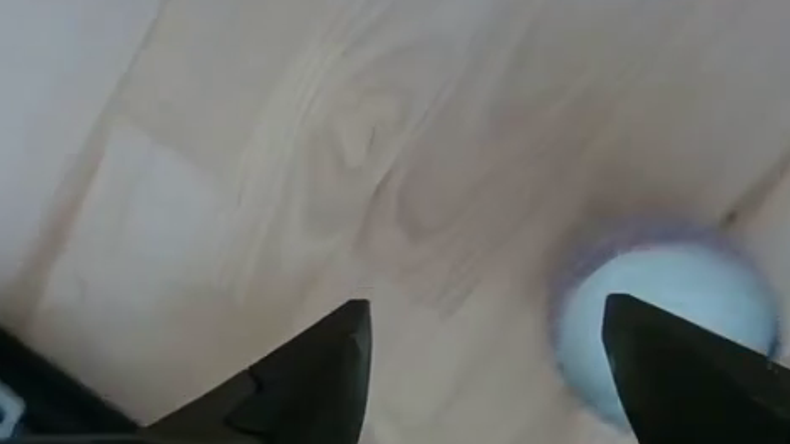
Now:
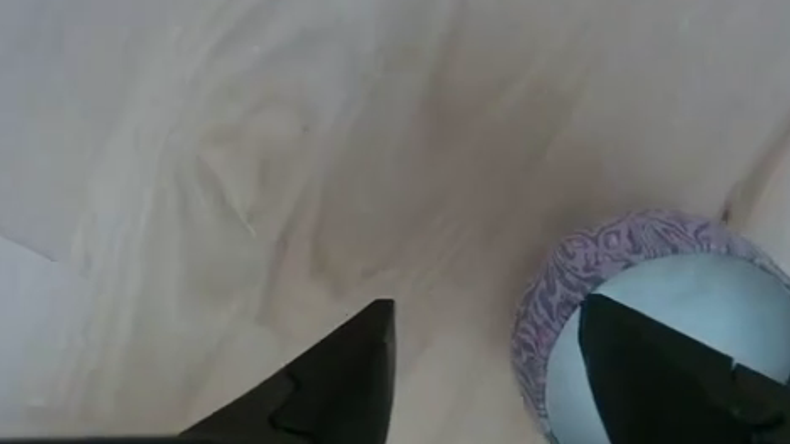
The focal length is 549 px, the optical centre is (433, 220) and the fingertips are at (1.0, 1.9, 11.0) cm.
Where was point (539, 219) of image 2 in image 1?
[574, 206]
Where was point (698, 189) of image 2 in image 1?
[707, 194]
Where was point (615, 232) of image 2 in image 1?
[634, 225]
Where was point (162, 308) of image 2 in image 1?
[289, 229]
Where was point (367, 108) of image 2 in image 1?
[453, 98]
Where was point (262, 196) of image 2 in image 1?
[368, 157]
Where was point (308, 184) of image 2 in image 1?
[403, 152]
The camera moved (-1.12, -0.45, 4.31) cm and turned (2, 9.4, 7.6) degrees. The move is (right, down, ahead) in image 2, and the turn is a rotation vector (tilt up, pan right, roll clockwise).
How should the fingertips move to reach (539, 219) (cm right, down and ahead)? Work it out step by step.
Match in image 1: (574, 206)
Lens distortion: small
Without the rotation = (574, 206) rotated by (-2, -9.4, -7.6) degrees = (480, 213)
Disparity in x = 480 − 539 = -59 px
Pixels from centre = 480 − 433 = 47 px
Depth = (focal length × move right − pixels from centre × move ahead) ÷ disparity = (549 × (-1.12) − 47 × 4.31) ÷ (-59) = (-614.88 − 202.57) ÷ (-59) = -817.45 ÷ (-59) = 13.9 cm
Right of the camera = (x − centre x) × depth ÷ focal length = (539 − 433) × 13.9 ÷ 549 = 2.7 cm
Down from the camera = (y − centre y) × depth ÷ focal length = (219 − 220) × 13.9 ÷ 549 = 0.0 cm
From the fingertips = (right, down, depth) − fingertips = (2.7, 0.0, 13.9) − (1.0, 1.9, 11.0) = (1.7, -1.9, 2.9) cm
Between the fingers? no
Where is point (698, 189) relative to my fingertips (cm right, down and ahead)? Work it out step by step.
Match in image 1: (707, 194)
Lens distortion: small
Without the rotation = (707, 194) rotated by (-2, -9.4, -7.6) degrees = (598, 186)
Disparity in x = 598 − 698 = -100 px
Pixels from centre = 598 − 433 = 165 px
Depth = (focal length × move right − pixels from centre × move ahead) ÷ disparity = (549 × (-1.12) − 165 × 4.31) ÷ (-100) = (-614.88 − 711.15) ÷ (-100) = -1326.03 ÷ (-100) = 13.3 cm
Right of the camera = (x − centre x) × depth ÷ focal length = (698 − 433) × 13.3 ÷ 549 = 6.4 cm
Down from the camera = (y − centre y) × depth ÷ focal length = (189 − 220) × 13.3 ÷ 549 = -0.8 cm
From the fingertips = (right, down, depth) − fingertips = (6.4, -0.8, 13.3) − (1.0, 1.9, 11.0) = (5.4, -2.7, 2.3) cm
Between the fingers? no
